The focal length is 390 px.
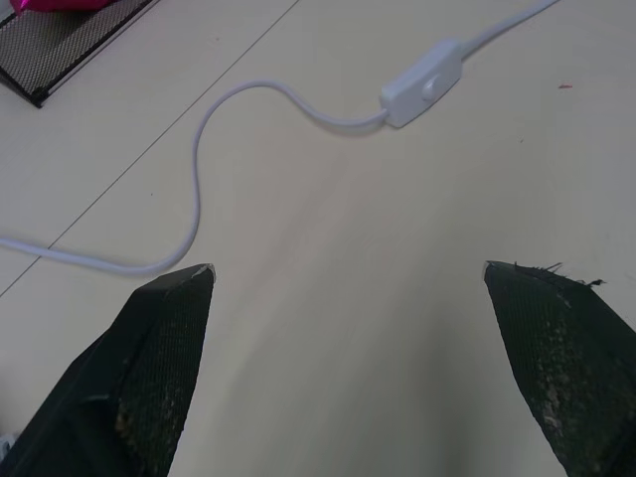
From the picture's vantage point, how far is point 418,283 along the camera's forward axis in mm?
184

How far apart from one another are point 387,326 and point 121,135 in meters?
0.264

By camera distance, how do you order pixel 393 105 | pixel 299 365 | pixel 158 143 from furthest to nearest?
pixel 158 143, pixel 393 105, pixel 299 365

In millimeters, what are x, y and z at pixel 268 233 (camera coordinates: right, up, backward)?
(-28, 4, -226)

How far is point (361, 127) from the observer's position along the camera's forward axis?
0.809ft

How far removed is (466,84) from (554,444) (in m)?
0.221

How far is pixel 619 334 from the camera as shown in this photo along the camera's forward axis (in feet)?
0.211

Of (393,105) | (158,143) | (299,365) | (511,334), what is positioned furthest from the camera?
(158,143)

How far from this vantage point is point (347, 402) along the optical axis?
16.2 centimetres

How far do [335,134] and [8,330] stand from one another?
243 millimetres

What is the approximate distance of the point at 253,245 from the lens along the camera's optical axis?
22.4 centimetres

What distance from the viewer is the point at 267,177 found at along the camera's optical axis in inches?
9.73

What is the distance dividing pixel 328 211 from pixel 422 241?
0.056 metres

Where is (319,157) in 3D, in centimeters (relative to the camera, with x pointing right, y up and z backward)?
(0.1, 5.1, -24.3)

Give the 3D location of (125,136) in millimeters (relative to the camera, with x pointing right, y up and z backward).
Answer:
(-154, 83, -311)

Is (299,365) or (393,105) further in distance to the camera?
(393,105)

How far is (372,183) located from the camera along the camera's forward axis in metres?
0.224

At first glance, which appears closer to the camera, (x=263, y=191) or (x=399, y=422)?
(x=399, y=422)

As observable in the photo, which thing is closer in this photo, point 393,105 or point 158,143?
point 393,105

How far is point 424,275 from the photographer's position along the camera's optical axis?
0.185 meters

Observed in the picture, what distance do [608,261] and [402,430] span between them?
0.116 metres

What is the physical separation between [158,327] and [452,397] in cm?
11.0

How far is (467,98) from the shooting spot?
0.771 feet
